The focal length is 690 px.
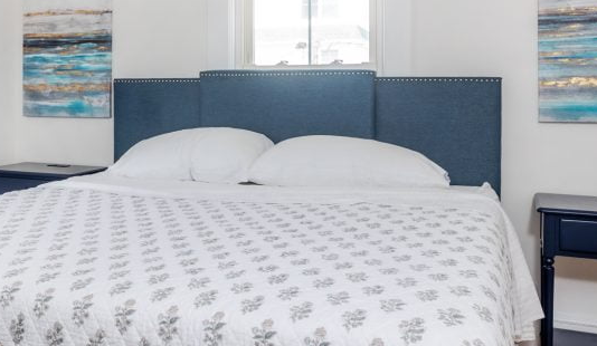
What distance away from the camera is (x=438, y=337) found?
1.24 metres

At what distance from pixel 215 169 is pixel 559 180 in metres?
1.53

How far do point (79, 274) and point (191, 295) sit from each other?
0.29 metres

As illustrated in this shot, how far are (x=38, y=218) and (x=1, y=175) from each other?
167cm

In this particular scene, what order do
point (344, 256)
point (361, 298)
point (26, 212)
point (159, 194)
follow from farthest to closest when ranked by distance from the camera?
point (159, 194) → point (26, 212) → point (344, 256) → point (361, 298)

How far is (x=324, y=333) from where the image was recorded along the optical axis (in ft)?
4.13

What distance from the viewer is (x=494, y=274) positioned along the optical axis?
1742mm

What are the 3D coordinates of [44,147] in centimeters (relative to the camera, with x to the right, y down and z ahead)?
(-155, -15, 404)

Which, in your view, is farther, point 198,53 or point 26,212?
point 198,53

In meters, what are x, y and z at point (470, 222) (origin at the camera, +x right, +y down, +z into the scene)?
(0.50, 0.15, 2.22)

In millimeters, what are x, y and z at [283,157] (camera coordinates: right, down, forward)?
(-77, -67, 3041)

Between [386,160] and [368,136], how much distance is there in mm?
419

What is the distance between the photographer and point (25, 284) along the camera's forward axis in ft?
4.75

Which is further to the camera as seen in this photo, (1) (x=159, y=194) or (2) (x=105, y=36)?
(2) (x=105, y=36)

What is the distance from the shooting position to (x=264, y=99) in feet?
11.4

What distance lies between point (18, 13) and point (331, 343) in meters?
3.55

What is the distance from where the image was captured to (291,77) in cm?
345

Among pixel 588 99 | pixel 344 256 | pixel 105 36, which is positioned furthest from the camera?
pixel 105 36

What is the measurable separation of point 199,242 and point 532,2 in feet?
7.09

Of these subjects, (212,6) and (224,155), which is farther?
(212,6)

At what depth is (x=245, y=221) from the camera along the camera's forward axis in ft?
7.13

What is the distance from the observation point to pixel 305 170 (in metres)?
2.95

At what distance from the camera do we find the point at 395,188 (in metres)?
2.86
